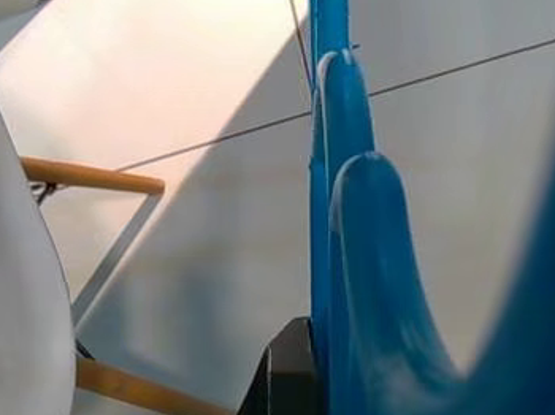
The z-distance from the camera to pixel (121, 281) is 81.4 centimeters.
Pixel (129, 393) has a depth from the camera of 55.7 centimeters.
By my estimate, pixel (122, 339) is 78.8 centimeters from the camera.
The distance between the lens and pixel (249, 393) is 7.9 centimeters.
The image puts pixel (130, 395) at a depth of 56.0 centimeters.
The real-world distance between pixel (129, 393) and pixel (121, 281) is approximately 27.5 centimeters.
Checking pixel (64, 284) against pixel (538, 317), the one with less depth is pixel (538, 317).
